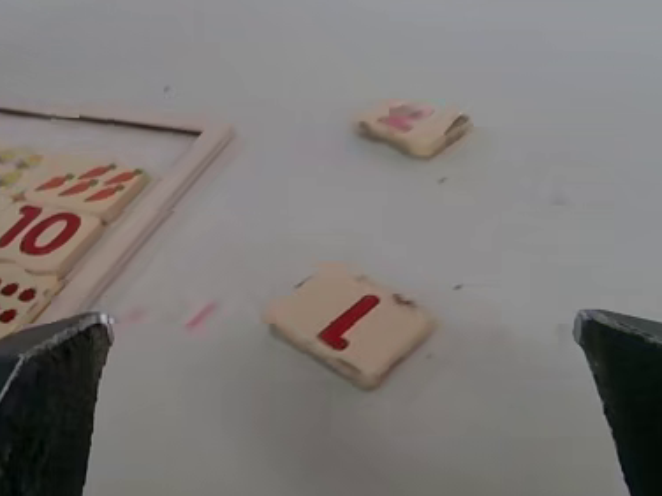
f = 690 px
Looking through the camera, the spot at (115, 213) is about 22 centimetres away.
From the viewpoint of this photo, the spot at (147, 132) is 26 centimetres away.
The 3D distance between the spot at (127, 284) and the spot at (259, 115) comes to 10 centimetres.
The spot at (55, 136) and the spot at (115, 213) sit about 7 centimetres from each other.
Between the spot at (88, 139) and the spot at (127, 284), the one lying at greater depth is the spot at (88, 139).
